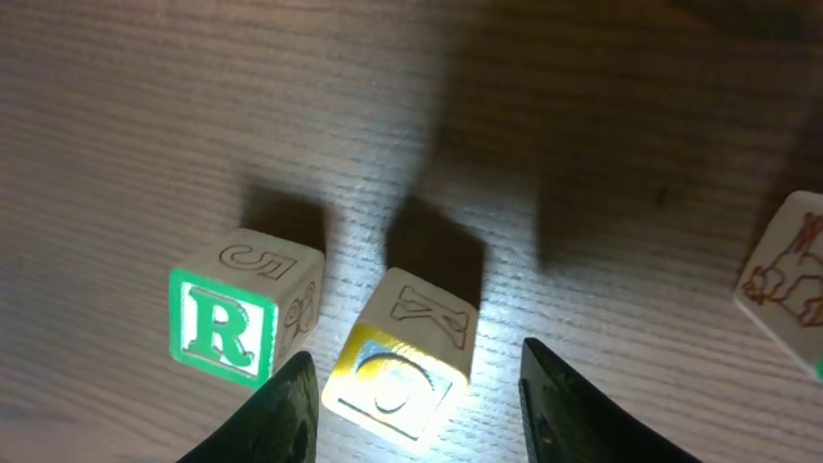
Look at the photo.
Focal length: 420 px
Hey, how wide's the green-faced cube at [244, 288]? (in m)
0.042 meters

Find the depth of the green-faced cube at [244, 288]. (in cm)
10.0 centimeters

